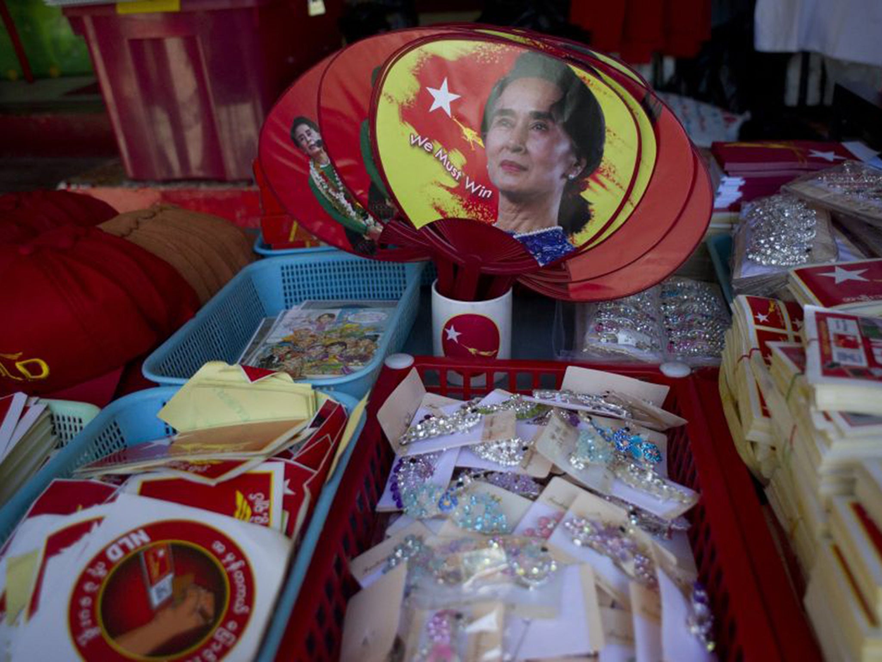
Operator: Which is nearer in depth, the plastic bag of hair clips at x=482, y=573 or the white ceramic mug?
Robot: plastic bag of hair clips
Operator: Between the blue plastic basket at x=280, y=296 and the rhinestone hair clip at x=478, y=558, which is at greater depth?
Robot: blue plastic basket
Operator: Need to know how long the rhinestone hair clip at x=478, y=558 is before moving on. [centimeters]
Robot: 11.4
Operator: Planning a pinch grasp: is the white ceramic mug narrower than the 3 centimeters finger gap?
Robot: No.
